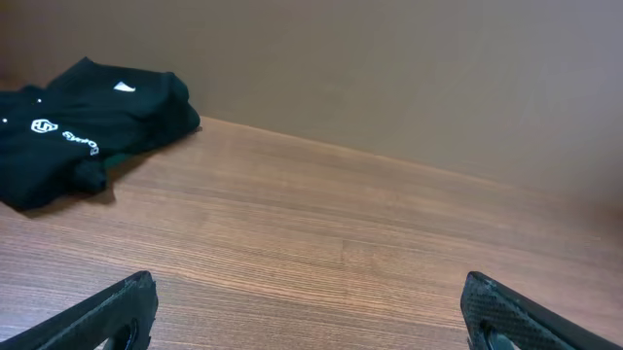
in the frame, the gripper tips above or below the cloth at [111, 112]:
below
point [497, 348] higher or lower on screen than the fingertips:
lower
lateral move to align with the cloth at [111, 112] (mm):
272 left
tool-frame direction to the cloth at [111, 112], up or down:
down
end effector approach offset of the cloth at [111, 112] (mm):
345
